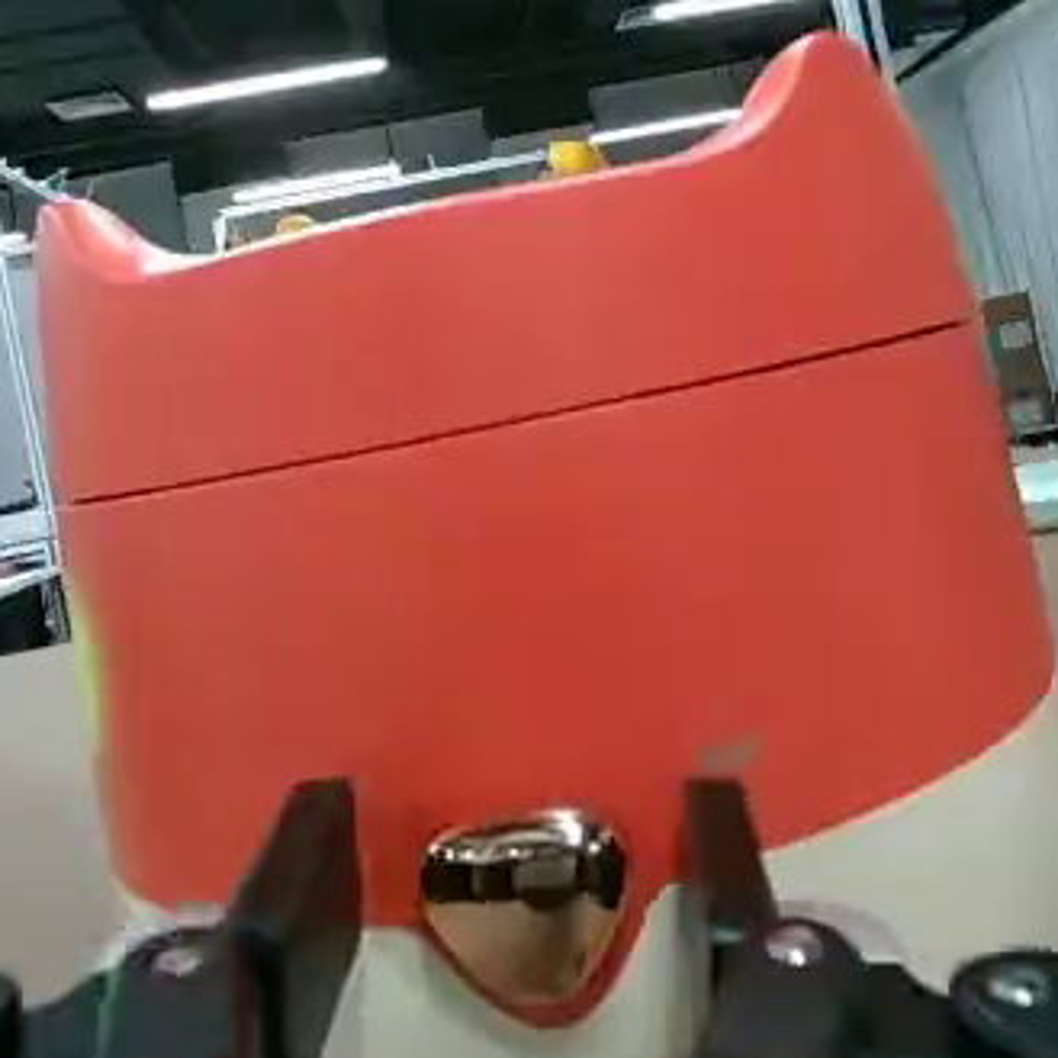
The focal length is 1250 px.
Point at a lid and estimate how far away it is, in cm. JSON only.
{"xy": [786, 242], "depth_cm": 16.8}
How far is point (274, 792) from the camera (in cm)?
16.6
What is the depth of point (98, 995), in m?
0.104
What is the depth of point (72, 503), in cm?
19.0
